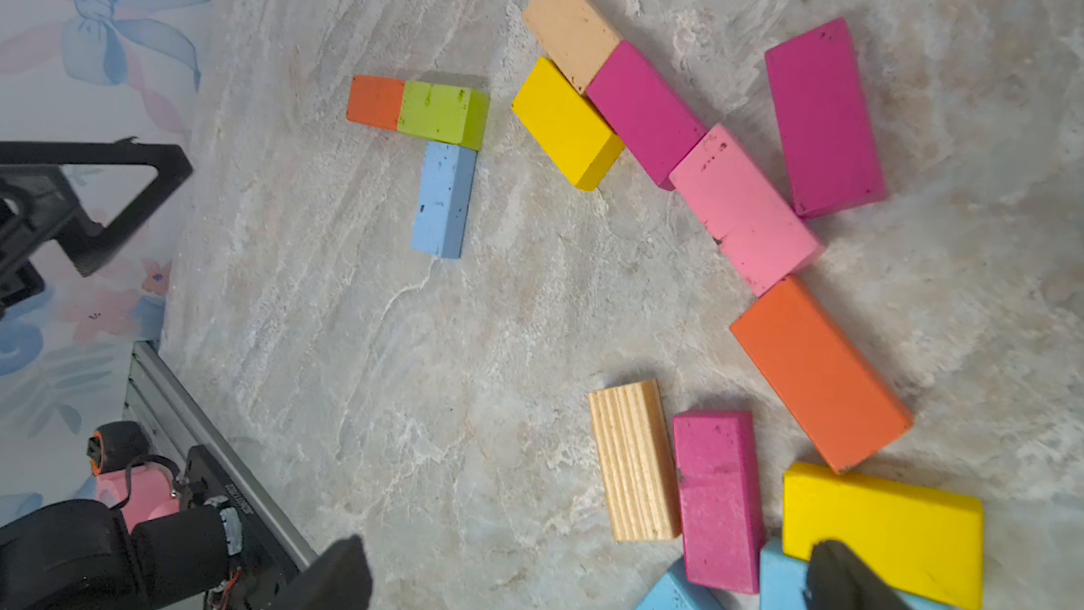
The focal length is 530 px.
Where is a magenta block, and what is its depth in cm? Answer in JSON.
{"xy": [712, 436], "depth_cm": 20.9}
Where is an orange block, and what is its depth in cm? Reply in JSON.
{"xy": [839, 399], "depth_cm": 18.3}
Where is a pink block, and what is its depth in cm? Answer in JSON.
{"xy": [813, 64], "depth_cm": 19.4}
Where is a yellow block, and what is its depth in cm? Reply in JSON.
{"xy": [913, 532], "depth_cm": 16.9}
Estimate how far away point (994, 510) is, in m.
0.170
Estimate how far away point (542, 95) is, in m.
0.267
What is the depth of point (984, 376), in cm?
17.3
